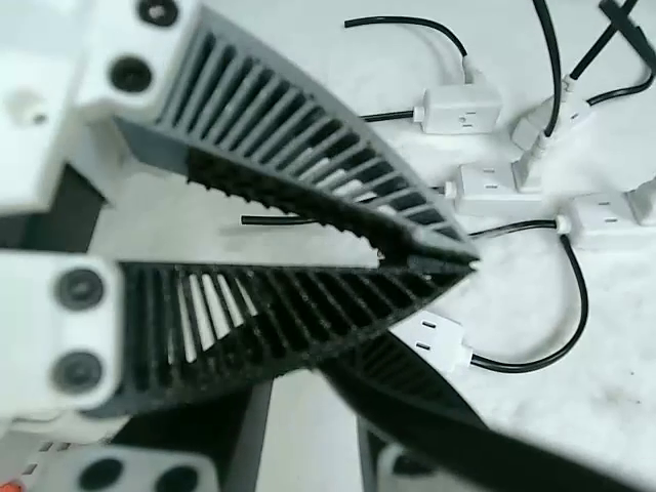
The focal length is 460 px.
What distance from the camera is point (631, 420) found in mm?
231

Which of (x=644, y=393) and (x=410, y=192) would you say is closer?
(x=410, y=192)

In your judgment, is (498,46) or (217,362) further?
(498,46)

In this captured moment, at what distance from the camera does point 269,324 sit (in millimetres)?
74

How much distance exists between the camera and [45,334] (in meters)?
0.054

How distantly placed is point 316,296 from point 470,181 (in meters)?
0.233

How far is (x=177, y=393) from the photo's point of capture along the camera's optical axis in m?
0.064

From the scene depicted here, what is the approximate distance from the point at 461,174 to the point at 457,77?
129 mm

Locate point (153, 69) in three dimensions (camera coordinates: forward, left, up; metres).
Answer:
(0.060, 0.022, 0.022)

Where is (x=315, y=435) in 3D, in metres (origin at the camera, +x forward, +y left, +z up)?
(0.231, 0.004, -0.097)

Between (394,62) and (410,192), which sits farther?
(394,62)

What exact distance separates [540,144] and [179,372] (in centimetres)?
24.8

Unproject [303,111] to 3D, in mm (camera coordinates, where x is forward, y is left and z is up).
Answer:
(74, 3, 20)

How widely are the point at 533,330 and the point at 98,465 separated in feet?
0.797

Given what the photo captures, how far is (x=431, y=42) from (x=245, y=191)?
1.236 ft

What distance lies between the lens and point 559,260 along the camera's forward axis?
0.279m

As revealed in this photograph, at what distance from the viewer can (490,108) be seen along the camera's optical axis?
0.306m

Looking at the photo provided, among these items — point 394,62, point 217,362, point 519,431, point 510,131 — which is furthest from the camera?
point 394,62

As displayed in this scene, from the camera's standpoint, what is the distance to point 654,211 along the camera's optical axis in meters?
0.261

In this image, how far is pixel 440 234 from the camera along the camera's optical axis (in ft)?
0.288

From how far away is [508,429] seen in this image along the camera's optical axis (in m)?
0.231

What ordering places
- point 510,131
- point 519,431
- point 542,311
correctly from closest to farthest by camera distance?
point 519,431 < point 542,311 < point 510,131
